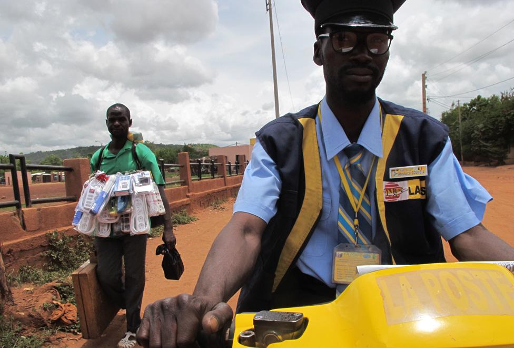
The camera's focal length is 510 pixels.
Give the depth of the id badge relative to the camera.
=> approx. 0.937 meters
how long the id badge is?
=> approx. 0.097 meters
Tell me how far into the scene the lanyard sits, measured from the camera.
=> approx. 0.978 meters
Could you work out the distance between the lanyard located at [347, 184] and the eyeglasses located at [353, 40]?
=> approx. 0.277 meters
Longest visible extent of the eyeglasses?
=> approx. 0.140 meters
